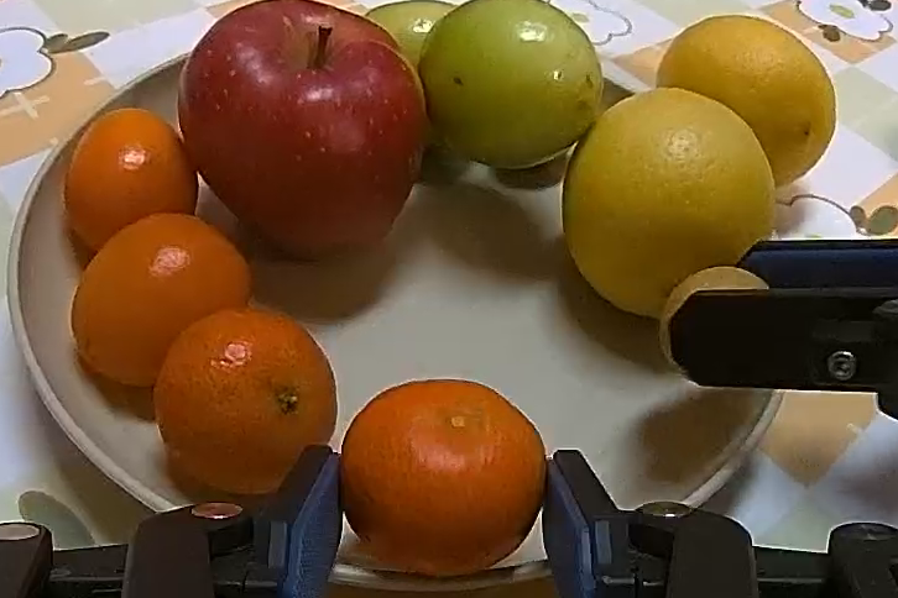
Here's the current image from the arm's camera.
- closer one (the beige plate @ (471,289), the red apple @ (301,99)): The red apple
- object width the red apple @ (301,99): 6.2 cm
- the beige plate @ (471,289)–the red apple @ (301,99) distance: 7.0 cm
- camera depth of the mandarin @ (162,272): 19.7 cm
